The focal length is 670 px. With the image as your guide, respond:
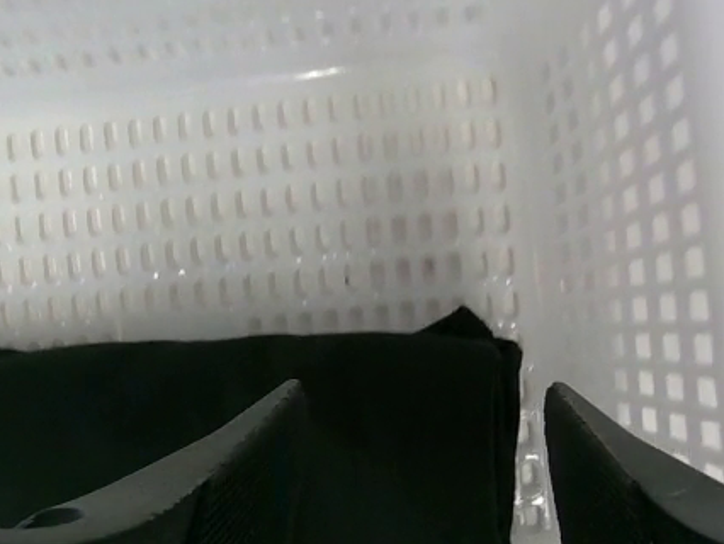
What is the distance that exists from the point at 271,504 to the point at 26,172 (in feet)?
0.717

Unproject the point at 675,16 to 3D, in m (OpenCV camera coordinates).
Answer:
(0.071, -0.058, 0.148)

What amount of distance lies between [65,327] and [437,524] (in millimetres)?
165

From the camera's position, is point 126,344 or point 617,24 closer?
point 617,24

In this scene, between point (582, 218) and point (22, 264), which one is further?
point (22, 264)

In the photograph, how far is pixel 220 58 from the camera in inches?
10.30

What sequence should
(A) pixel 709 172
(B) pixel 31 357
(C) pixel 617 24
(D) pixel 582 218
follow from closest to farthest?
(A) pixel 709 172, (C) pixel 617 24, (D) pixel 582 218, (B) pixel 31 357

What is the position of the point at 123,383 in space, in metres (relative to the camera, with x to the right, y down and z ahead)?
(-0.080, 0.038, 0.232)

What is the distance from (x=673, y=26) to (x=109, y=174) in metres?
0.215

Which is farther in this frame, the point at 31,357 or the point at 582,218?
the point at 31,357

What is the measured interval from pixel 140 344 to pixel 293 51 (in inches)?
4.72

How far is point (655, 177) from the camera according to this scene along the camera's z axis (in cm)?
16.3

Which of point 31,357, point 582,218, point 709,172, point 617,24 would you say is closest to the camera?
point 709,172

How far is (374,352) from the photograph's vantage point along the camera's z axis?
0.221 metres

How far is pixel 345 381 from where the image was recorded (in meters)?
0.220

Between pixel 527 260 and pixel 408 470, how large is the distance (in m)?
0.086

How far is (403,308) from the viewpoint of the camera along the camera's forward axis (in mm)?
254

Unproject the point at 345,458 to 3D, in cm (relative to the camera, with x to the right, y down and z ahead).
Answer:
(-0.5, 6.1, 21.7)

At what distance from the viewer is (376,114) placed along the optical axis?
260 mm

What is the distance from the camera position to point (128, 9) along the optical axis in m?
0.243

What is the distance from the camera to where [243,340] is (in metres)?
0.232

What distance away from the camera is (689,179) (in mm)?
148

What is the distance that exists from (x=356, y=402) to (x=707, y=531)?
15.7 centimetres
